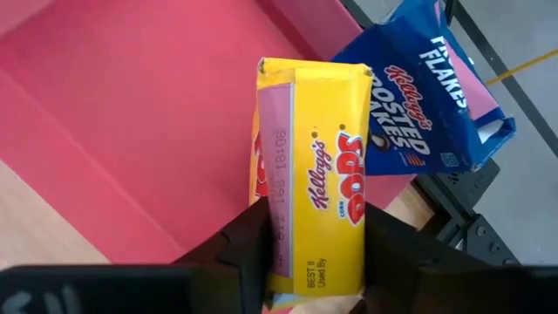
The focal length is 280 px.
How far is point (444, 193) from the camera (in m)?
0.24
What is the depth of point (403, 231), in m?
0.07
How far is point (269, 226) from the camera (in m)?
0.09
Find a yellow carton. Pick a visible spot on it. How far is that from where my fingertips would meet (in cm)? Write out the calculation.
Where the fingertips would meet: pixel (307, 207), depth ≈ 10.9 cm
Yellow carton: pixel (318, 175), depth ≈ 7.7 cm
Forward = object depth - fingertip depth = 7.7 - 10.9 = -3.2 cm
Right of the fingertips ≈ 0.0 cm
Down from the fingertips ≈ -1.4 cm
Total distance = √(forward² + right² + down²) = √((-3.2)² + 0.0² + (-1.4)²) = 3.5 cm
